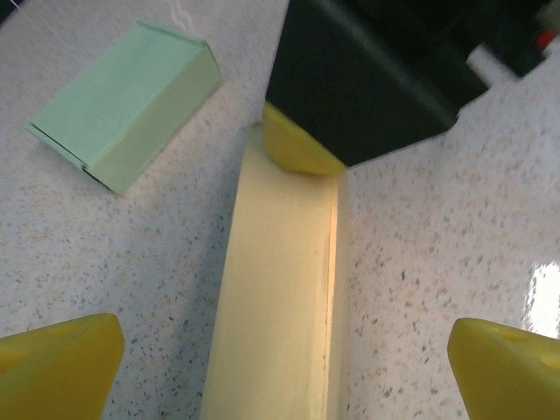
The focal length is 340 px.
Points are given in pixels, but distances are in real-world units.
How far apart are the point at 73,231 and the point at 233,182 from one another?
0.145 meters

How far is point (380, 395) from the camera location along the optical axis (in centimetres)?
18.7

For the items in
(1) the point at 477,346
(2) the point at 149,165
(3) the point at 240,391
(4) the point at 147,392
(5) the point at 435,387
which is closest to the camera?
(1) the point at 477,346

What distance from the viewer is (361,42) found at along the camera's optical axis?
8.8 centimetres

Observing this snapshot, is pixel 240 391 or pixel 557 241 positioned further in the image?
pixel 557 241

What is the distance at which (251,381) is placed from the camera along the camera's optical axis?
0.111 m

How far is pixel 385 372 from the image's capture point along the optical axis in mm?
191

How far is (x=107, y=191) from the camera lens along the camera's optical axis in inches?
11.82

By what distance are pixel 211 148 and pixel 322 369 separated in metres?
0.227

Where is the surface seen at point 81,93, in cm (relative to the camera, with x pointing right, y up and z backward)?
(-17.9, 10.5, -30.5)

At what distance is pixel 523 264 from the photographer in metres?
0.200

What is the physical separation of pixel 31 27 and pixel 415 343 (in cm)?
59.9

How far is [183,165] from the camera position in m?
0.294

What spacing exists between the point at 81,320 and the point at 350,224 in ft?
0.598

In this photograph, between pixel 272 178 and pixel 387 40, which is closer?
pixel 387 40

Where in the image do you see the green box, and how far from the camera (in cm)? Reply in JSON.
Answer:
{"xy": [122, 101], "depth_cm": 28.7}

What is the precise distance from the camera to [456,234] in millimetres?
217

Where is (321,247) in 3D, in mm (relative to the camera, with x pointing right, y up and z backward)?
(15, -14, -126)
